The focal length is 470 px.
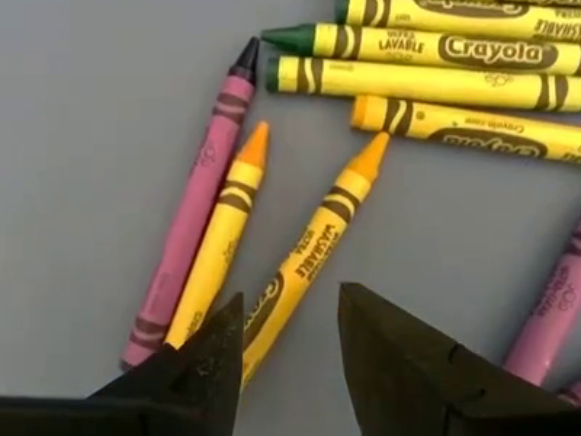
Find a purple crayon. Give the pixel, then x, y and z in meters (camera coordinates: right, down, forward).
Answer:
(196, 218), at (-0.023, 0.000, 0.114)

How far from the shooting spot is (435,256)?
0.402 ft

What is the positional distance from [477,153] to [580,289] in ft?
0.130

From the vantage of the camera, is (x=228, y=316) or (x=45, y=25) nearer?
(x=228, y=316)

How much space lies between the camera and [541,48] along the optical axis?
123 millimetres

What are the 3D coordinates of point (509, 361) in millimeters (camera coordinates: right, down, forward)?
(51, 34, 118)

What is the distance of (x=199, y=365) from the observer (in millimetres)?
66

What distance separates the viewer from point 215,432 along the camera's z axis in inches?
2.71

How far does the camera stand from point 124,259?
0.385 ft

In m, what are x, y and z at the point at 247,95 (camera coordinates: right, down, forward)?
(-0.011, -0.031, 0.118)

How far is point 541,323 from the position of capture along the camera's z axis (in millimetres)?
117

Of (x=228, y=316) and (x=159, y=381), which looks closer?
(x=159, y=381)

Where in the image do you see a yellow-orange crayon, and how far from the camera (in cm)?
(315,250), 11.3 cm

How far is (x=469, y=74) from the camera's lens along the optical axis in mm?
121

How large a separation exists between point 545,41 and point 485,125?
0.092 ft

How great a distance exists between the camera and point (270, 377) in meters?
0.116

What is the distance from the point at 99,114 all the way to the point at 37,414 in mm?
103

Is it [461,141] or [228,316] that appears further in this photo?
[461,141]

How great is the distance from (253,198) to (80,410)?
3.35 inches
